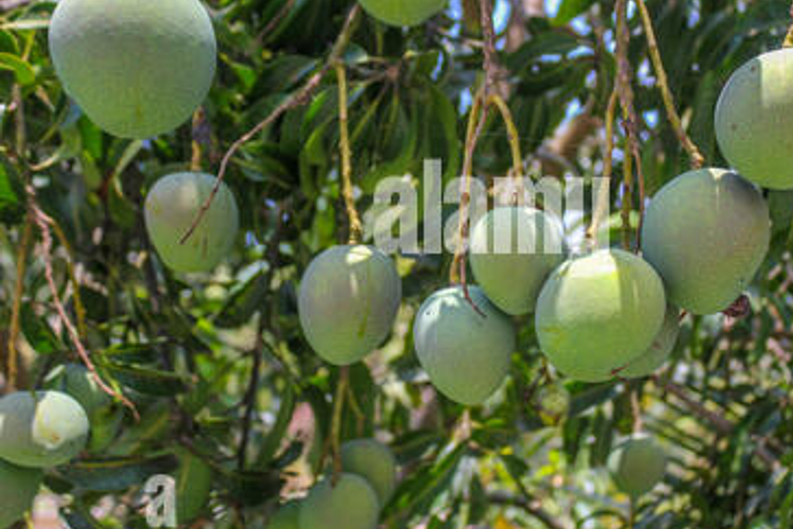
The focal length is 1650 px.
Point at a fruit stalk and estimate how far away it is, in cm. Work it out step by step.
Position in the image: (60, 304)
Opposite edges: (27, 189), (136, 420)
Apparent size = √((136 - 27)² + (420 - 189)²) = 255 px
True size ≈ 18.6 cm
Depth = focal length · true size / apparent size = 1650 · 18.6 / 255 = 120.4 cm
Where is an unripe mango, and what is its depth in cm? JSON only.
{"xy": [134, 51], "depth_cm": 96.3}
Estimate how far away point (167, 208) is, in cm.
117.6
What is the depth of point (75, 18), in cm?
96.8
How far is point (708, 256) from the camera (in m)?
0.935
